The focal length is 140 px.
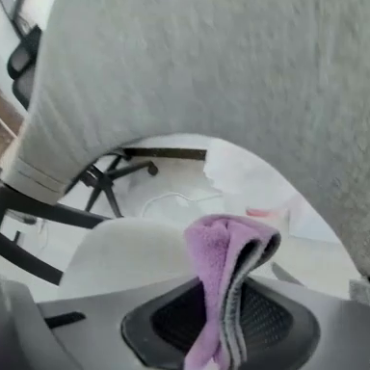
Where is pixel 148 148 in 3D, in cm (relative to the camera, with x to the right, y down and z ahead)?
(-29.2, -28.8, 118.7)

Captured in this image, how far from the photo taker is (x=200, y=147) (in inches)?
34.70

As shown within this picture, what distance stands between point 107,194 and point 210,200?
26.37 inches

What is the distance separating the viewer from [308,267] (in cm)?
39.6

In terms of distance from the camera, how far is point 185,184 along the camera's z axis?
93.9cm

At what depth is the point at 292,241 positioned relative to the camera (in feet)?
1.58

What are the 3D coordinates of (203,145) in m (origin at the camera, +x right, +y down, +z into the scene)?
(0.107, -0.236, 0.866)

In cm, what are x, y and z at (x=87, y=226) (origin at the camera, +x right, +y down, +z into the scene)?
(-24.7, 9.3, 33.6)

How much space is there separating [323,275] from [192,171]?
3.056 feet

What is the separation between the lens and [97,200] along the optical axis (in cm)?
114.6

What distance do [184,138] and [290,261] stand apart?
870 millimetres

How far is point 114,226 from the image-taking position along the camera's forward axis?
301mm

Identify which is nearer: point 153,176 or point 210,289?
point 210,289

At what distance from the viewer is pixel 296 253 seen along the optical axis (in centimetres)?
44.7

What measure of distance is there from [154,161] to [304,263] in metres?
1.18

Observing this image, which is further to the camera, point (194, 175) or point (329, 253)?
point (194, 175)

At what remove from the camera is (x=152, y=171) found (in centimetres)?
108.0

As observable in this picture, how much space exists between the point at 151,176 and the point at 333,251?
1187 mm

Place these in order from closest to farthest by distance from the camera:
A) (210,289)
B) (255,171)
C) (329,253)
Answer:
(210,289)
(255,171)
(329,253)

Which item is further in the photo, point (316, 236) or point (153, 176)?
point (153, 176)

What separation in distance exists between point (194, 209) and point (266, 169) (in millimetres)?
566

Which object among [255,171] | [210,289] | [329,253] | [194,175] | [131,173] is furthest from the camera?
[131,173]

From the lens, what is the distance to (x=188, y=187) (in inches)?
36.12
